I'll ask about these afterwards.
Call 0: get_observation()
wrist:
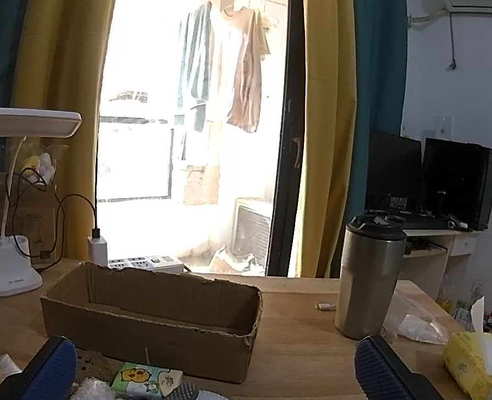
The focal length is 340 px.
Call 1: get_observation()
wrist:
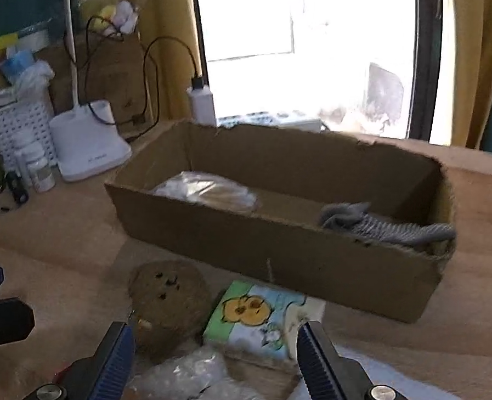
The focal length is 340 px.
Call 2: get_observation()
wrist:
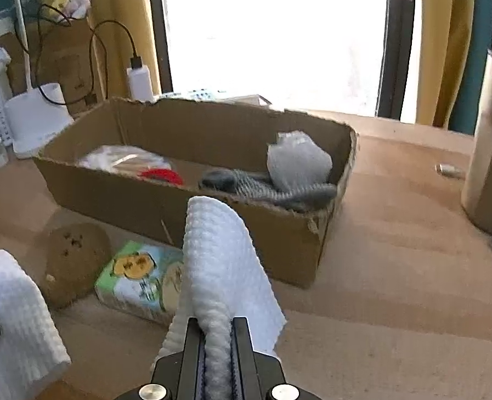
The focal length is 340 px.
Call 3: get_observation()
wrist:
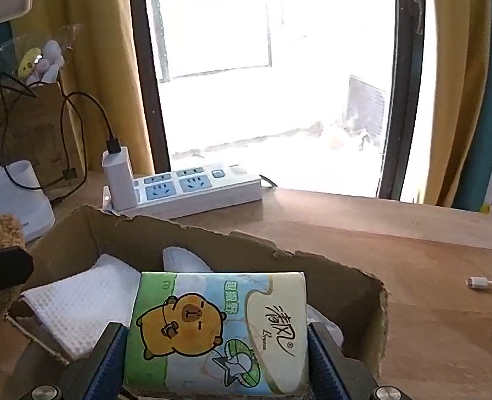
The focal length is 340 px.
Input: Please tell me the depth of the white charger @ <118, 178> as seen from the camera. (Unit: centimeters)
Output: 33.6 cm
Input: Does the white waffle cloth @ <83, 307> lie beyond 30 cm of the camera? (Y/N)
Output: N
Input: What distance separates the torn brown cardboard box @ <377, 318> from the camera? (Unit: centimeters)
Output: 18.1 cm
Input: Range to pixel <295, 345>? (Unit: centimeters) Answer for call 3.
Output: 10.3 cm
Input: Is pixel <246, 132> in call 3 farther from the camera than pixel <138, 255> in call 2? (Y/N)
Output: Y
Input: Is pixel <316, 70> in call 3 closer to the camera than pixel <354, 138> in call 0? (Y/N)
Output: N
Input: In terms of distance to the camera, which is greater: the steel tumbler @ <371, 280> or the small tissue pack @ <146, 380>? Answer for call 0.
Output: The steel tumbler
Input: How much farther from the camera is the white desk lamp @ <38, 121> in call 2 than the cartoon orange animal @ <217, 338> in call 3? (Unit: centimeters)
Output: 31.6 cm
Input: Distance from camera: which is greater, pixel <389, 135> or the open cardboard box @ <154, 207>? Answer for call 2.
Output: Pixel <389, 135>
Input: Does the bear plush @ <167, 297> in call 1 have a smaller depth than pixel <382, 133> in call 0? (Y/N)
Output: Y
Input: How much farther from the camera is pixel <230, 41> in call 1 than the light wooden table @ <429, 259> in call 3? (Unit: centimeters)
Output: 129.0 cm
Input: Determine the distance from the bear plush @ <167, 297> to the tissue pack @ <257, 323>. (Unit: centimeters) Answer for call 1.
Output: 5.9 cm
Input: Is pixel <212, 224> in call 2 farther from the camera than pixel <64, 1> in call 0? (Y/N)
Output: N
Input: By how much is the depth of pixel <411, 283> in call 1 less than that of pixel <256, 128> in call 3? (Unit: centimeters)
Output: 152.1 cm
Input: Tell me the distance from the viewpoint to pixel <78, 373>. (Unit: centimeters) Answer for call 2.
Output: 16.8 cm
